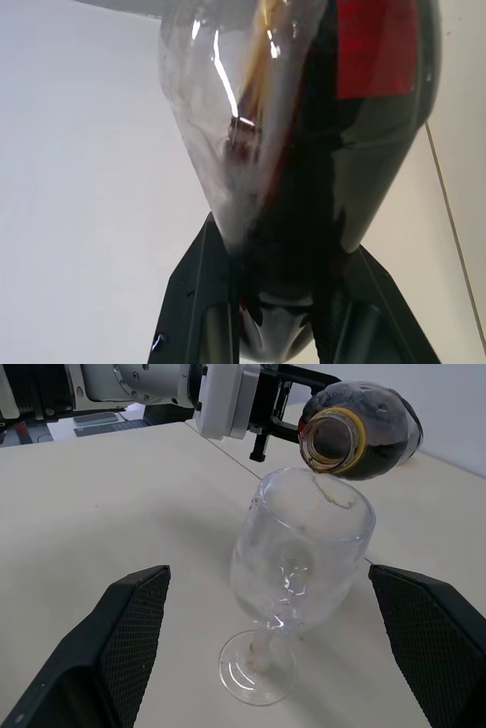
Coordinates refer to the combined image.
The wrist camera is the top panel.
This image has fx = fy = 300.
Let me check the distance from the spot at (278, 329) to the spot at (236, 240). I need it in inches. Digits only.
1.1
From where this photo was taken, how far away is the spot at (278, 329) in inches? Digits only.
3.0
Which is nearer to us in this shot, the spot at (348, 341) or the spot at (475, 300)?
spot at (348, 341)
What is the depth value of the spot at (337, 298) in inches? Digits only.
2.5
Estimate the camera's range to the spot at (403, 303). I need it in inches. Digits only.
2.5
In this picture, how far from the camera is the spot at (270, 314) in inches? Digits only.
2.8
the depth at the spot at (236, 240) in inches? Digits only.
2.6
